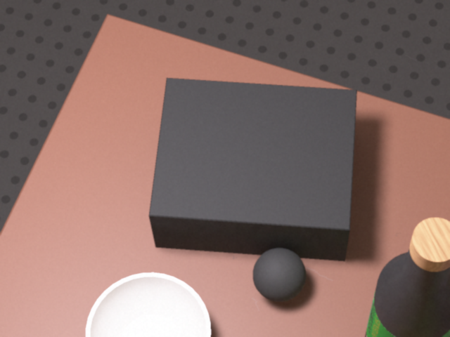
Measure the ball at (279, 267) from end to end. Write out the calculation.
Real size ≈ 4.1 cm
Endpoints: (279, 248), (279, 301)
Apparent size = 301 − 248 = 53 px
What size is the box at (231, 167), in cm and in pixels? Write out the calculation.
Real size ≈ 15.6 cm
Endpoints: (155, 162), (352, 175)
Apparent size = √((352 − 155)² + (175 − 162)²) = 197 px
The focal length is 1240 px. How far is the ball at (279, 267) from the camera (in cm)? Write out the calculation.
Distance = focal length × real size / apparent size = 1240 × 4.1 / 53 = 95.9 cm
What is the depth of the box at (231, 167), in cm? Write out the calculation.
Distance = focal length × real size / apparent size = 1240 × 15.6 / 197 = 98.2 cm
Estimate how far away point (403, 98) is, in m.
1.767
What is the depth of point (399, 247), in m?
1.019
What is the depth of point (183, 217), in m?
0.964
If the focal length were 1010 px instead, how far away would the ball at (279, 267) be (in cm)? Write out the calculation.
Distance = focal length × real size / apparent size = 1010 × 4.1 / 53 = 78.1 cm
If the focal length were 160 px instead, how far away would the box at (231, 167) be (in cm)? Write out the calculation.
Distance = focal length × real size / apparent size = 160 × 15.6 / 197 = 12.7 cm
